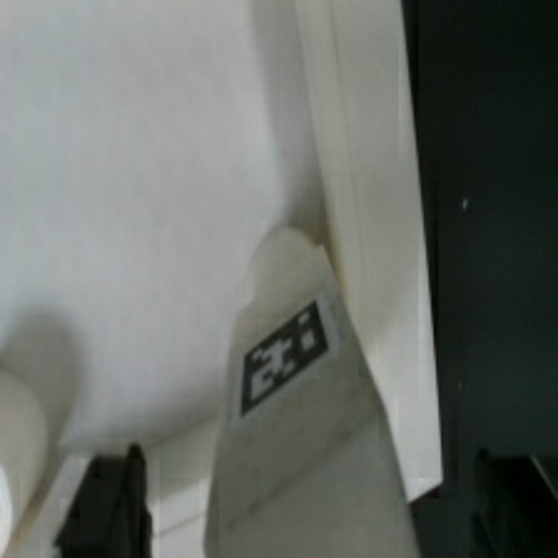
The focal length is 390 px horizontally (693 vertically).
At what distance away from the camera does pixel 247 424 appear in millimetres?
83

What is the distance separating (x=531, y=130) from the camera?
0.510 feet

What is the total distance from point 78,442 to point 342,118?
124mm

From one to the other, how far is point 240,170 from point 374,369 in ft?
0.207

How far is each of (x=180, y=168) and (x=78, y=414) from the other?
2.71 inches

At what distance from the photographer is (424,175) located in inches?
6.08

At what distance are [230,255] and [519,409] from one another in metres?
0.133

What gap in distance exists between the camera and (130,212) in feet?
0.475

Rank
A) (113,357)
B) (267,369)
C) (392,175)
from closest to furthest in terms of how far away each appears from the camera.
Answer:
(267,369), (392,175), (113,357)

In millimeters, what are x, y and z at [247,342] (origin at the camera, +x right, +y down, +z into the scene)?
(-9, 10, 106)

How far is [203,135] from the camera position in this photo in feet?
0.469

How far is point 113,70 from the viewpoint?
0.450 ft

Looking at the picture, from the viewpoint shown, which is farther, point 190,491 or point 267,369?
point 190,491

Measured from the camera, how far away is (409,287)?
13.1cm

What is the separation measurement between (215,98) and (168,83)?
0.054ft

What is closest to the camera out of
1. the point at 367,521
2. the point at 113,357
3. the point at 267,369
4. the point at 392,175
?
the point at 367,521

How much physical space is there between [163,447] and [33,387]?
0.050 m

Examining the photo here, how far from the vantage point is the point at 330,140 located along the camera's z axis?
12.2 cm

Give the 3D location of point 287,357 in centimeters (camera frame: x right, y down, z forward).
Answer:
(0.1, 1.1, 9.2)

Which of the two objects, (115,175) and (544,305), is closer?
(115,175)

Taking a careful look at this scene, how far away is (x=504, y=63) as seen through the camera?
0.150m

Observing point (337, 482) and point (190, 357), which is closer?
point (337, 482)

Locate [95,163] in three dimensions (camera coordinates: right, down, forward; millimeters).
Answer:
(-67, -22, 141)
